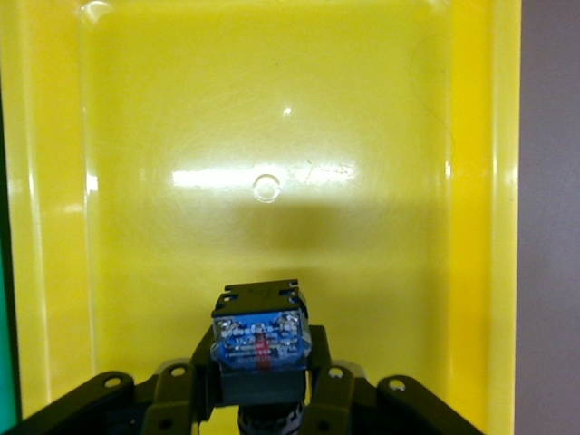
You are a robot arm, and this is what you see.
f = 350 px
> Tell me the distance from the camera to the point at (157, 36).
~20.4 cm
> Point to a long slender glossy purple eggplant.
not in frame
> Estimate the distance between the camera and the point at (472, 243).
~19.6 cm
> What's the z-distance of the yellow tray at pixel (136, 136) from the camera?
~20.7 cm
